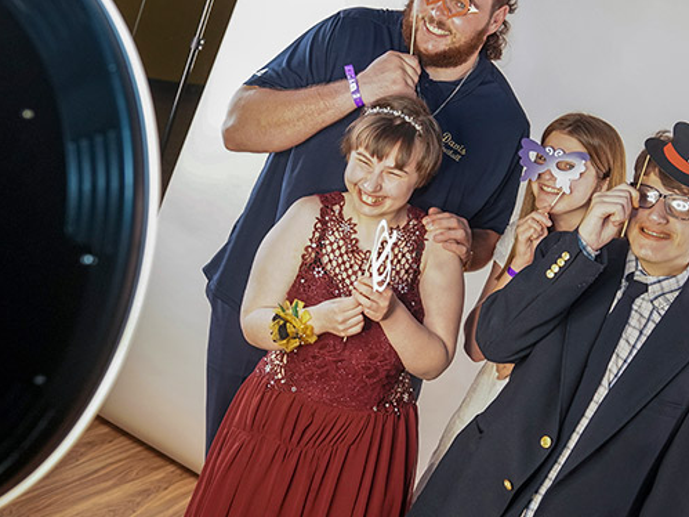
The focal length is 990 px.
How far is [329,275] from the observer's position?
2533 mm

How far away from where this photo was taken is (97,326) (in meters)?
0.66

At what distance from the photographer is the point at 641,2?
2461mm

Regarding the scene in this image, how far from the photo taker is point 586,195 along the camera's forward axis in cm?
243

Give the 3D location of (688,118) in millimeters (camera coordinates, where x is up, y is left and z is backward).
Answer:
(342, -838, -2377)

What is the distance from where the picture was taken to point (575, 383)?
226 cm

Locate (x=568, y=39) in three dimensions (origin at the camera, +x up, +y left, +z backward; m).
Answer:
(0.57, -0.58, -2.54)

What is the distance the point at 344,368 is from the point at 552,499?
60cm

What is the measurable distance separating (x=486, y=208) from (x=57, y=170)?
6.43 feet

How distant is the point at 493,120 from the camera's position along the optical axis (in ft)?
8.42

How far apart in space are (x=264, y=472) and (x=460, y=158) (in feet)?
3.08

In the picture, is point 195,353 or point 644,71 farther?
point 195,353

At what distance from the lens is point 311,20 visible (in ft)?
9.57

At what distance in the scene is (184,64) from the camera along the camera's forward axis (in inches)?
128

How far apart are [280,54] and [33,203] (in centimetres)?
234

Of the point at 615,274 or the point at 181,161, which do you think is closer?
the point at 615,274

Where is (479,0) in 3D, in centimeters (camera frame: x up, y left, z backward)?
(69, -36, -263)

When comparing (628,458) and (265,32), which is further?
(265,32)

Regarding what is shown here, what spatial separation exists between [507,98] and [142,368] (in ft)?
5.16

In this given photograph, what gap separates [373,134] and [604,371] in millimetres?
833

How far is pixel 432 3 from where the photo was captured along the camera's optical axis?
264 cm
